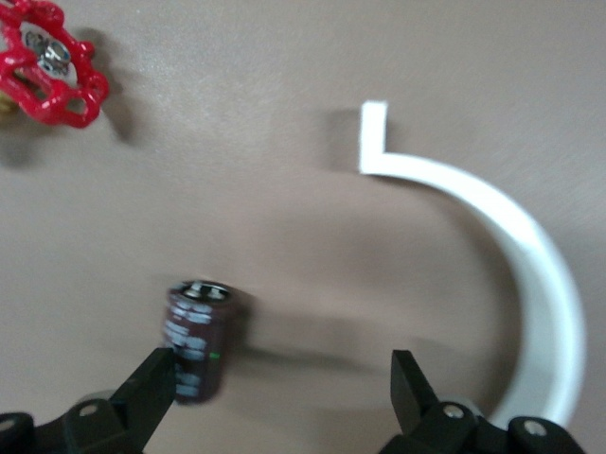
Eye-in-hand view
Which object, the point at (x=117, y=352) or the capacitor at (x=199, y=341), has more distance to the camera?
Answer: The point at (x=117, y=352)
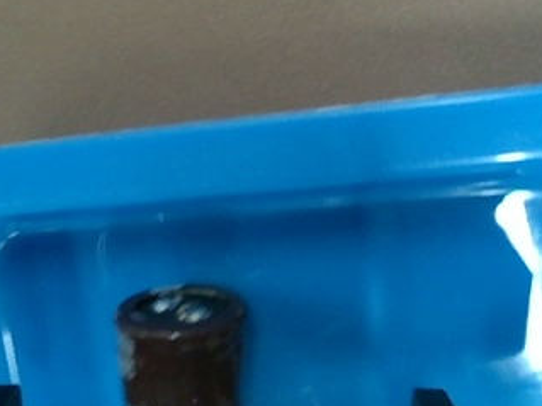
Which object, the point at (x=146, y=282) or the point at (x=345, y=157), has more distance to the camera?
Answer: The point at (x=146, y=282)
